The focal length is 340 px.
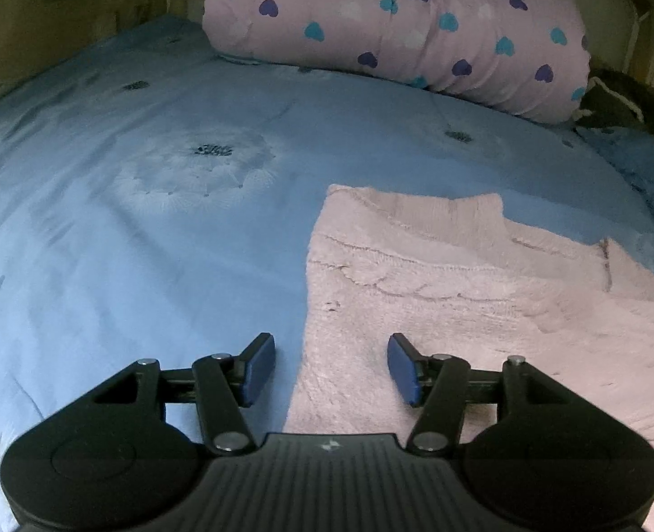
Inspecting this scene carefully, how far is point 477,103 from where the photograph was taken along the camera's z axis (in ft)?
2.05

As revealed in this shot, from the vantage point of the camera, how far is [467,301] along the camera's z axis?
0.518ft

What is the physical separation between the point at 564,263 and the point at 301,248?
234mm

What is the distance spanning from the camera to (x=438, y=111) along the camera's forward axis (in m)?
0.55

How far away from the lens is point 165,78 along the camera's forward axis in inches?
21.44

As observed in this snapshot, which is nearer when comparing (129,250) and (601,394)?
(601,394)

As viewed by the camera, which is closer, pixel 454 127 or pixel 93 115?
pixel 93 115

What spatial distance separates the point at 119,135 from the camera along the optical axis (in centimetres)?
34.7

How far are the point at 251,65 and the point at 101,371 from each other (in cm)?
69.2

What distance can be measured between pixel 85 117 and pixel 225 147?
0.30m

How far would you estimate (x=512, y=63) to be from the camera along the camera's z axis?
50.6 centimetres

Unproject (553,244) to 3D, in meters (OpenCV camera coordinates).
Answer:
(0.213, -0.020, 0.268)

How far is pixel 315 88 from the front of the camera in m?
0.53

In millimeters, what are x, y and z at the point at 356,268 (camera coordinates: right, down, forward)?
(16, 1, 190)

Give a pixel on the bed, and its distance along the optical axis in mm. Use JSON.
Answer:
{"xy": [151, 249], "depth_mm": 218}

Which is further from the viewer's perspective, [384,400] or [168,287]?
[168,287]

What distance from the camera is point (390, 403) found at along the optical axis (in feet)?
0.44

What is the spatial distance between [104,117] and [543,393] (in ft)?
1.87
